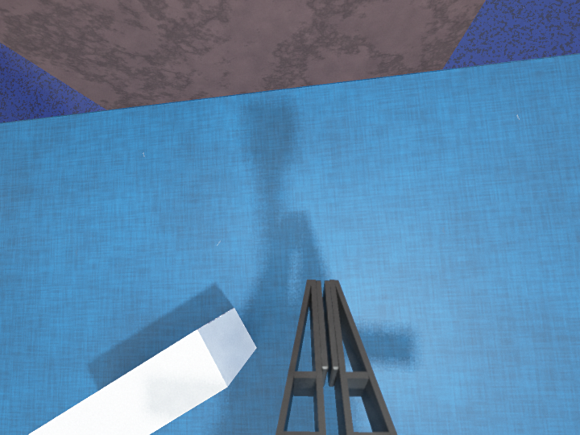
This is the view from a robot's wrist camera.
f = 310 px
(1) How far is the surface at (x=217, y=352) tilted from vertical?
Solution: Approx. 0 degrees.
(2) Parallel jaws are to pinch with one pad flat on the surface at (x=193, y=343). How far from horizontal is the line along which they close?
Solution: Approx. 90 degrees.
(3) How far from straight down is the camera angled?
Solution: Approx. 10 degrees.
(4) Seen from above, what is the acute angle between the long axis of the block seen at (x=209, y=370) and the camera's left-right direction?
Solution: Approx. 32 degrees.
